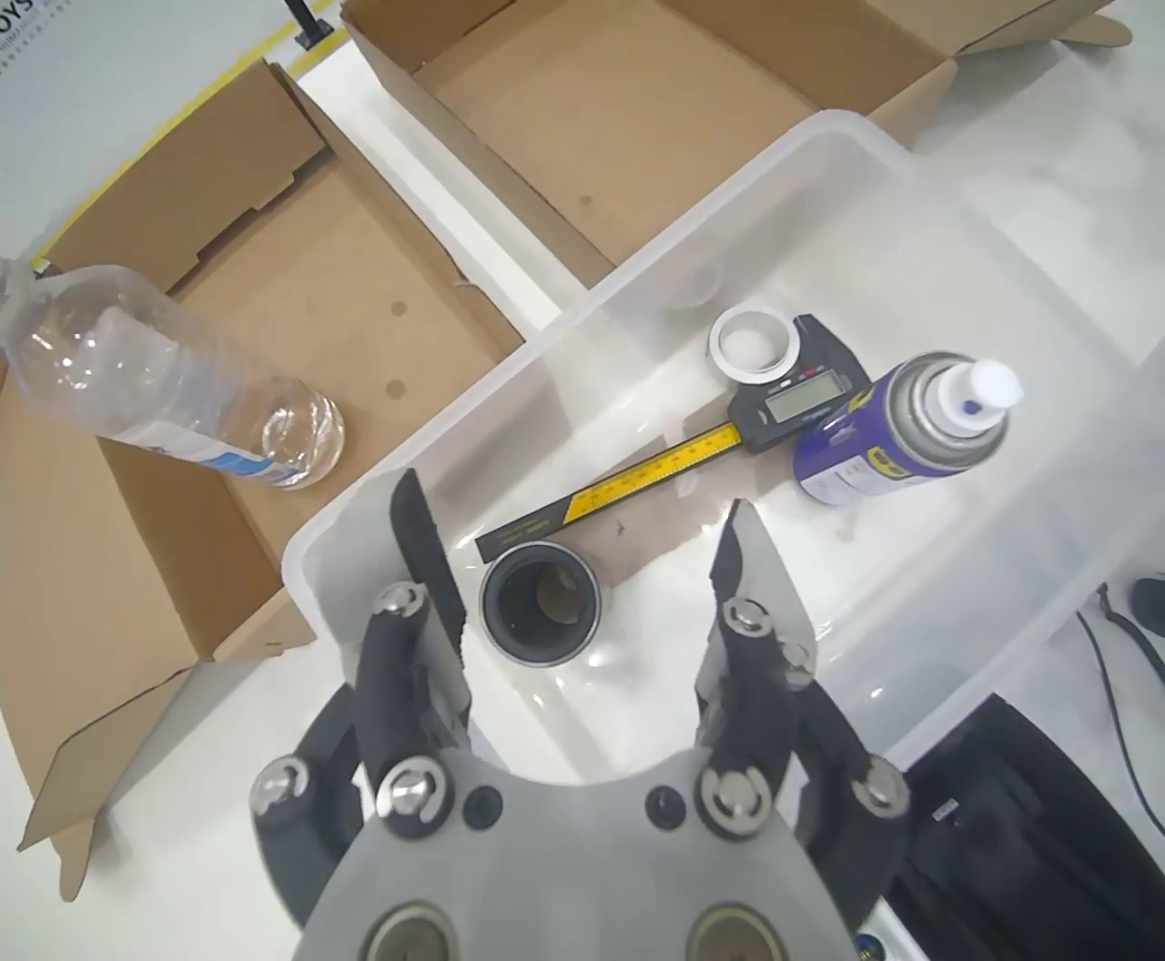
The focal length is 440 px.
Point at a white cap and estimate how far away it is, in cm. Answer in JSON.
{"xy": [968, 399], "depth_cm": 12.4}
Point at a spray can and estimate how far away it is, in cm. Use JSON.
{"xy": [932, 419], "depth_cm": 13.5}
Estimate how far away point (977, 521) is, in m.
0.221
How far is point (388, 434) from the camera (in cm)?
27.6
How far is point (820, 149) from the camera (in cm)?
16.9
